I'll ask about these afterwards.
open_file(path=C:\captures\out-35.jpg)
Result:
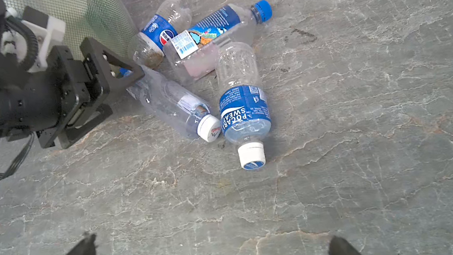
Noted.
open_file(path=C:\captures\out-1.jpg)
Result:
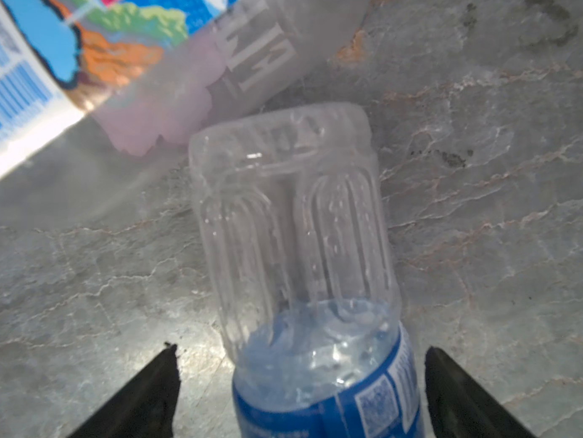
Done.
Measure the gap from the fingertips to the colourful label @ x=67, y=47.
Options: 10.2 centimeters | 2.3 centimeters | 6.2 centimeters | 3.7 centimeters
10.2 centimeters
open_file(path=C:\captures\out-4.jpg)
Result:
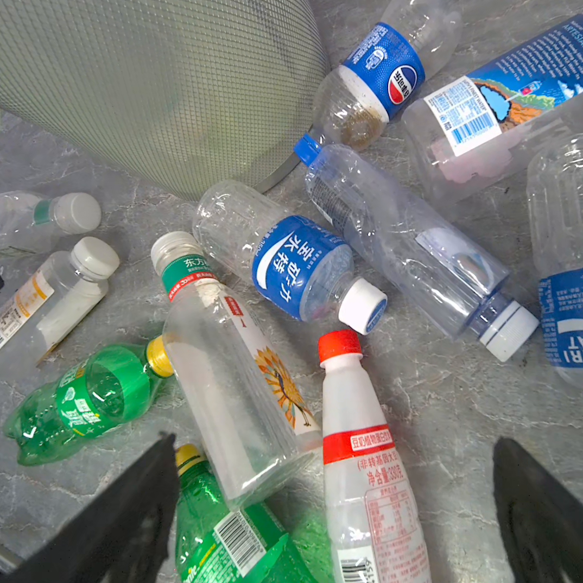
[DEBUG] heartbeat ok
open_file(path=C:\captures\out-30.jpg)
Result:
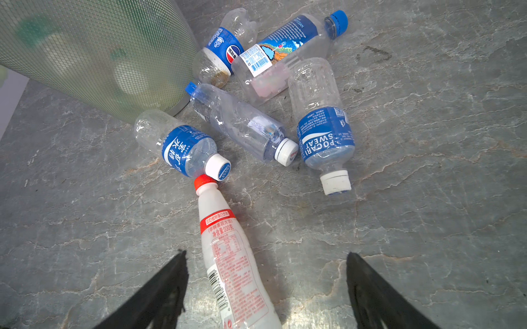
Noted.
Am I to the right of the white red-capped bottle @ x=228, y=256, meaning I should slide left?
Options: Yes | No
Yes
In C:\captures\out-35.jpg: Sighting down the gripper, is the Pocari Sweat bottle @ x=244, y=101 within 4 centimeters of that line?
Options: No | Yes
No
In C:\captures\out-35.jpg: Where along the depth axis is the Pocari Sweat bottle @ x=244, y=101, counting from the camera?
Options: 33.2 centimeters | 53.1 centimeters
33.2 centimeters
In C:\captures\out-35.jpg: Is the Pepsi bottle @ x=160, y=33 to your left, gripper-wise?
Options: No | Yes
Yes
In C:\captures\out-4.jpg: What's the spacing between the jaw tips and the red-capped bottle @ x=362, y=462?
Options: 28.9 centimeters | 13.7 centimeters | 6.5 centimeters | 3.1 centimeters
13.7 centimeters
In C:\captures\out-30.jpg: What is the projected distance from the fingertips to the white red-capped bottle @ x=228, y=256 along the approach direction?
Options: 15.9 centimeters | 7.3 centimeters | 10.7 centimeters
7.3 centimeters
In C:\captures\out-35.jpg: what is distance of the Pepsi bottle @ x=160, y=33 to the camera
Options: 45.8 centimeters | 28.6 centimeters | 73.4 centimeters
45.8 centimeters
